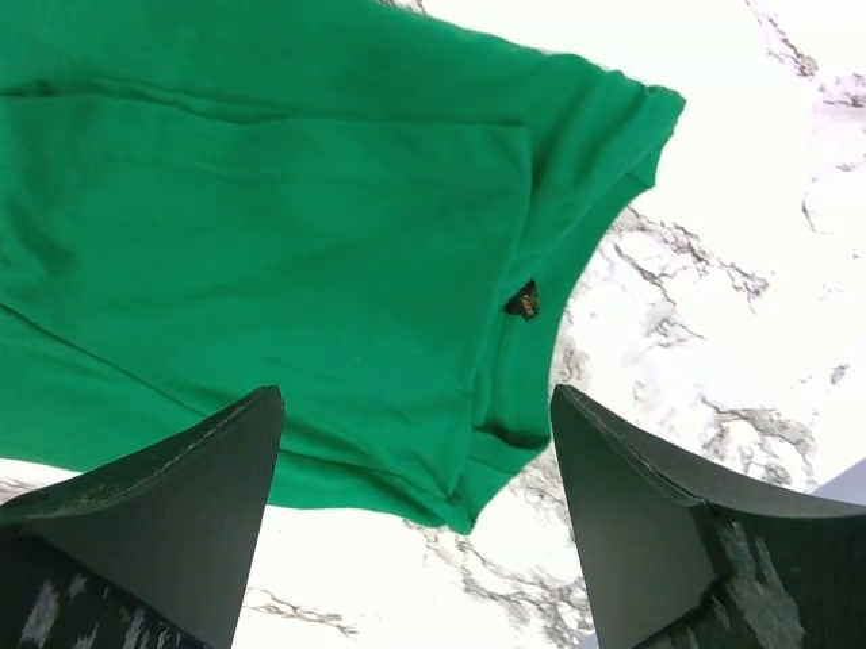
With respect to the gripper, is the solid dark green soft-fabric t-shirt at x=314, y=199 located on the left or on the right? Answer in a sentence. The lateral correction needed for the solid dark green soft-fabric t-shirt at x=314, y=199 is to the left.
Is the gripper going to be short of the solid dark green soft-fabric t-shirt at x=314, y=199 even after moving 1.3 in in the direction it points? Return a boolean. True
